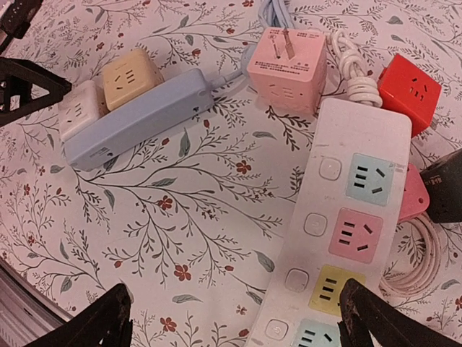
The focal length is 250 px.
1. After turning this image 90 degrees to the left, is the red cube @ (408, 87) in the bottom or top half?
Top
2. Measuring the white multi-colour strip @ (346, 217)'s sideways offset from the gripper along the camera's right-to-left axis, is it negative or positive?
Negative
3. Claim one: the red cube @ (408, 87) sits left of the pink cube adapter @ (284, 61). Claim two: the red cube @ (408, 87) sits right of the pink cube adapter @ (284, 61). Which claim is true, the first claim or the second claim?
The second claim
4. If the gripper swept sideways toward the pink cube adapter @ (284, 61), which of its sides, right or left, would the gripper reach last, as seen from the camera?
Right
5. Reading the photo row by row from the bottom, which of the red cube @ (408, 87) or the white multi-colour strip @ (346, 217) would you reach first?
The white multi-colour strip
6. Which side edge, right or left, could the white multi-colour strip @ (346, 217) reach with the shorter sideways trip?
Right
